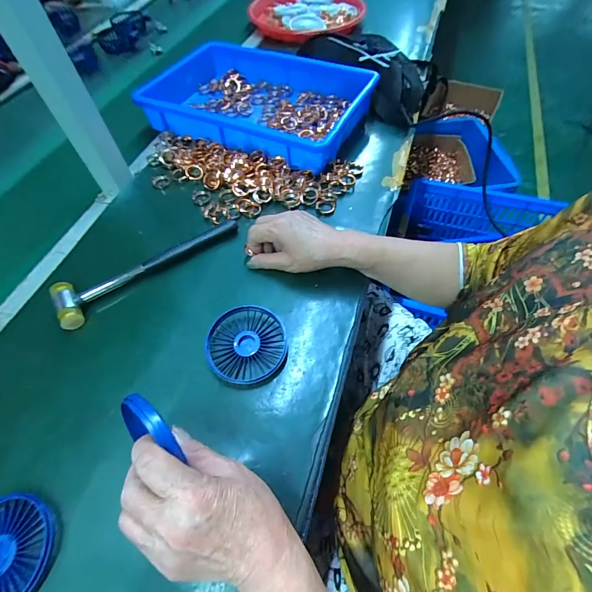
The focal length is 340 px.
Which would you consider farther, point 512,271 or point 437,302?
point 437,302

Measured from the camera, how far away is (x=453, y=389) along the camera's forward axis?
24.6cm

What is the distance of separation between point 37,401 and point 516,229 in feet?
4.018

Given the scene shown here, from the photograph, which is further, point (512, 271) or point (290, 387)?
point (290, 387)

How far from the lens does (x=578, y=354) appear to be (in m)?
0.178

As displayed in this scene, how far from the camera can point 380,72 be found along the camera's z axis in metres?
0.602

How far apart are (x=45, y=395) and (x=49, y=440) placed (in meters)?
0.046

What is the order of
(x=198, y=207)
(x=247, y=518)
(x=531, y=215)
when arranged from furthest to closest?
(x=531, y=215), (x=198, y=207), (x=247, y=518)

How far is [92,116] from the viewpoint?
42.8cm

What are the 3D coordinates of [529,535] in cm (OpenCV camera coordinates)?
(10.8, 11.1, 15.6)

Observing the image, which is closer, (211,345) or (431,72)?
(211,345)

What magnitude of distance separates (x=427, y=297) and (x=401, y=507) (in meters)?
0.262

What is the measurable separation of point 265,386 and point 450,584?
0.219 metres

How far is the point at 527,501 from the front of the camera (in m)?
0.162

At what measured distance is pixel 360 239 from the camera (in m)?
0.400

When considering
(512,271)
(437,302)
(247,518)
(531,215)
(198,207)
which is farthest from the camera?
(531,215)

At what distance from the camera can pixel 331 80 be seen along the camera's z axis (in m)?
0.603

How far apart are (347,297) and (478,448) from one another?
237 mm

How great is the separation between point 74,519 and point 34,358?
175 mm

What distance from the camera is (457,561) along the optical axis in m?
0.188

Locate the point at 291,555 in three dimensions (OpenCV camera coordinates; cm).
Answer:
(-0.3, 17.4, 22.6)

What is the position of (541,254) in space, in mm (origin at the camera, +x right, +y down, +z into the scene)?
(177, -30, 244)

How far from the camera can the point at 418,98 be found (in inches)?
25.19
